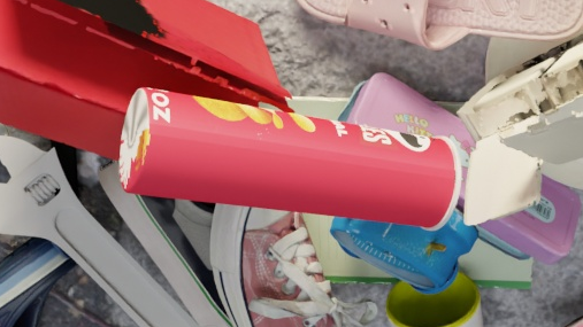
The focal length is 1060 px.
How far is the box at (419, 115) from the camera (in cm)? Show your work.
Edge pixels: (349, 98), (572, 243)
True size across the view: about 22.0 cm
Apparent size = sqrt((572 - 349)^2 + (243 - 98)^2) = 266 px
Distance from the camera = focal length * true size / apparent size = 1060 * 22.0 / 266 = 87.7 cm
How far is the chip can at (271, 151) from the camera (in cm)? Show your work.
Edge pixels: (120, 136), (462, 177)
True size across the view: about 23.3 cm
Apparent size = sqrt((462 - 120)^2 + (177 - 136)^2) = 344 px
Distance from the camera = focal length * true size / apparent size = 1060 * 23.3 / 344 = 71.8 cm
